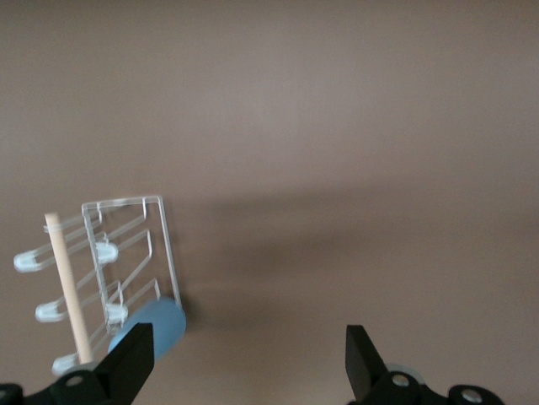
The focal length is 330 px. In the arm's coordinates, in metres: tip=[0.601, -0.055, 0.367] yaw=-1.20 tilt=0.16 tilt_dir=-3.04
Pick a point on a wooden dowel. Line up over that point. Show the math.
Wooden dowel: at (69, 287)
Spot straight below the gripper: (275, 190)
Offset right in the picture ≈ -0.237 m
Offset up in the picture ≈ -0.078 m
Picture right, in the arm's axes = (cos(yaw), sin(yaw)) = (cos(-1.20), sin(-1.20)) = (0.362, -0.932)
Picture up, in the arm's axes = (-sin(yaw), cos(yaw)) = (0.932, 0.362)
Move = offset right × picture right + offset up × picture up = -0.237 × (0.362, -0.932) + (-0.078) × (0.932, 0.362) = (-0.158, 0.193) m
Goal = tip + move = (0.601, -0.055) + (-0.158, 0.193) = (0.443, 0.138) m
Length of the move = √((-0.158)² + 0.193²) = 0.249 m
Lined up already (within 0.02 m)? 0.249 ≥ 0.02, so no
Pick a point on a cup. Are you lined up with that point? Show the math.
Cup: at (170, 319)
Spot straight below the gripper: (275, 190)
Offset right in the picture ≈ -0.162 m
Offset up in the picture ≈ -0.186 m
Picture right, in the arm's axes = (cos(yaw), sin(yaw)) = (cos(-1.20), sin(-1.20)) = (0.362, -0.932)
Picture up, in the arm's axes = (-sin(yaw), cos(yaw)) = (0.932, 0.362)
Move = offset right × picture right + offset up × picture up = -0.162 × (0.362, -0.932) + (-0.186) × (0.932, 0.362) = (-0.232, 0.084) m
Goal = tip + move = (0.601, -0.055) + (-0.232, 0.084) = (0.369, 0.029) m
Length of the move = √((-0.232)² + 0.084²) = 0.247 m
Lined up (within 0.02 m)? 0.247 ≥ 0.02, so no
